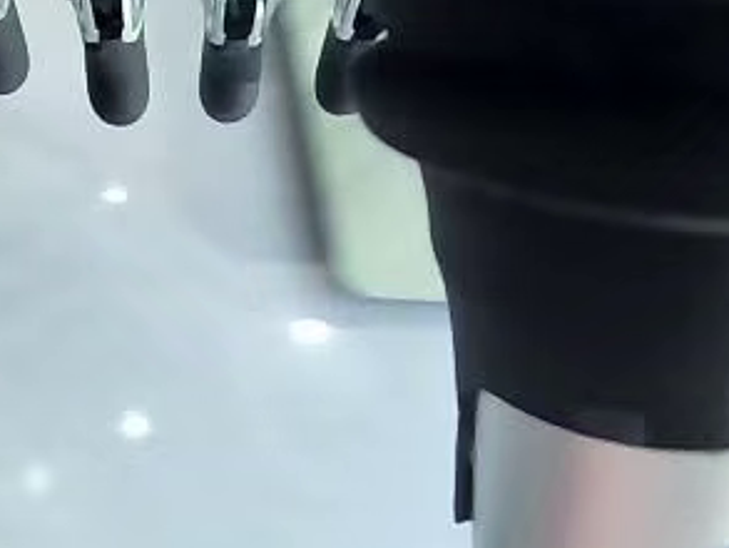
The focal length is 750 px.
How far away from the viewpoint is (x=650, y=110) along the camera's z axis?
4.9 cm

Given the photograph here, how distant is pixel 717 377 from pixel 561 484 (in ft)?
0.048

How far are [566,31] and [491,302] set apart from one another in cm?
2.2

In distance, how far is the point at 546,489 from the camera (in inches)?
2.53

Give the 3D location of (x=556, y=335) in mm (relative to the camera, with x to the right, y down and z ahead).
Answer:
(14, 4, 60)

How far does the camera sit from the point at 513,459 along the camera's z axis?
6.5cm

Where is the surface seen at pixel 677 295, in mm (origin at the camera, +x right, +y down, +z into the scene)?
(21, 1, 54)

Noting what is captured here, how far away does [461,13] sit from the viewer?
5.1 cm

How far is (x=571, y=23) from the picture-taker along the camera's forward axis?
4.8 centimetres

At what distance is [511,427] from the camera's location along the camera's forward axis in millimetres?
62

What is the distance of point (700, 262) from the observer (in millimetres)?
53

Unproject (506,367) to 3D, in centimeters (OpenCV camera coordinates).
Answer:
(1.1, 0.8, 6.5)

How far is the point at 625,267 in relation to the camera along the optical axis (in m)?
0.054

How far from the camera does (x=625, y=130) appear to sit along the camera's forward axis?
49mm
